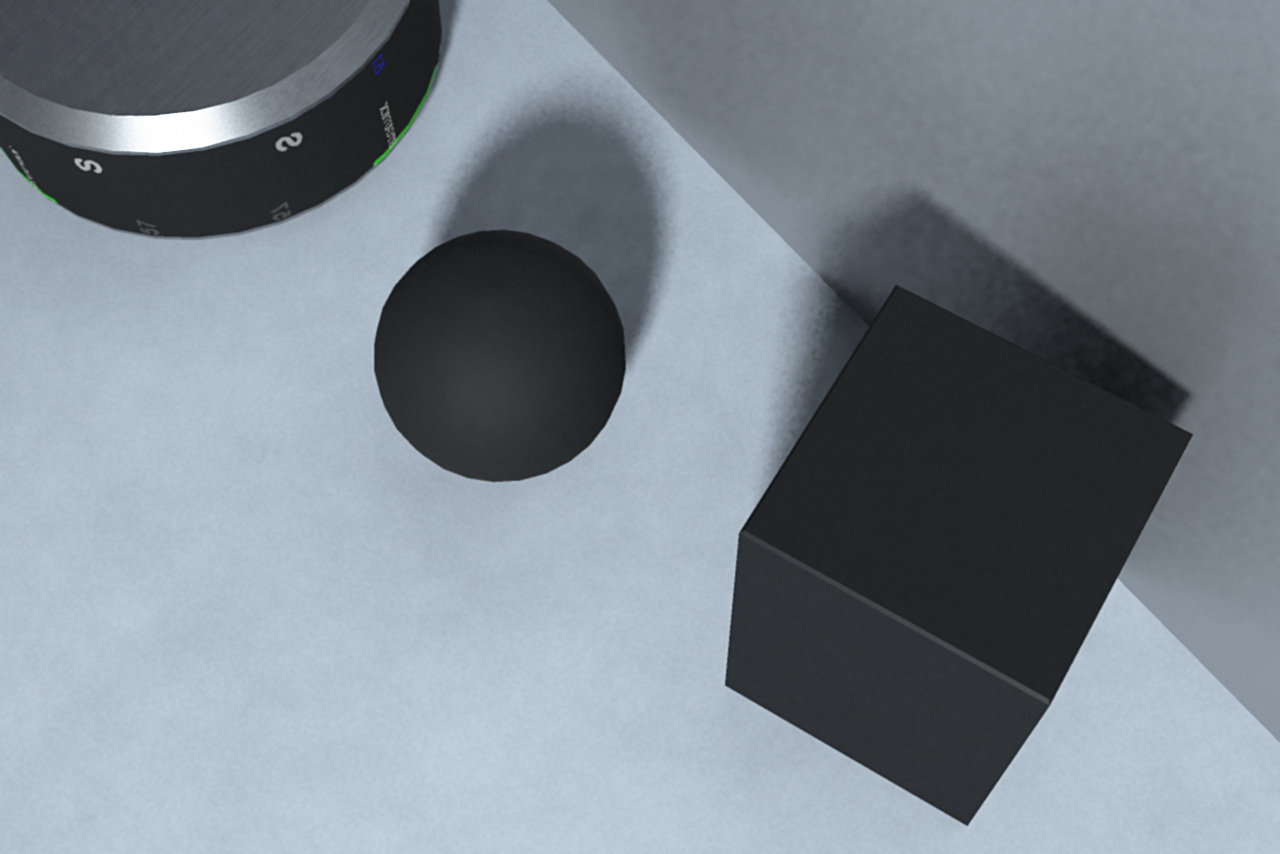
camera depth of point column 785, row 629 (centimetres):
24
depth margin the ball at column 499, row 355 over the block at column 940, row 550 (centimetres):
4
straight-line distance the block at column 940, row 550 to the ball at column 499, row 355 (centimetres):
8
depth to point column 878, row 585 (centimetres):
21
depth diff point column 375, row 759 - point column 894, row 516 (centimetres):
5
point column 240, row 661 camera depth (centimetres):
28
